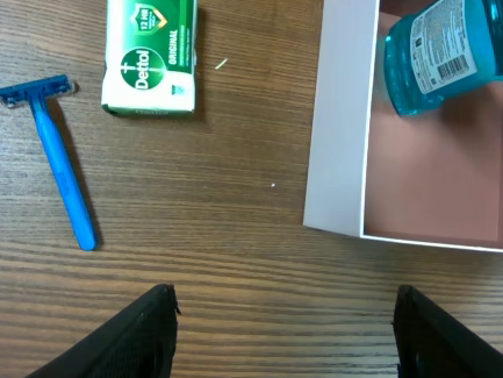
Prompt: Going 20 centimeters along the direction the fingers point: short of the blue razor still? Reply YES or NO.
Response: NO.

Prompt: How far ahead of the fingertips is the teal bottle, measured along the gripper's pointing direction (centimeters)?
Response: About 16 centimeters.

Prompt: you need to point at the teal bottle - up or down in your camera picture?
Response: Up.

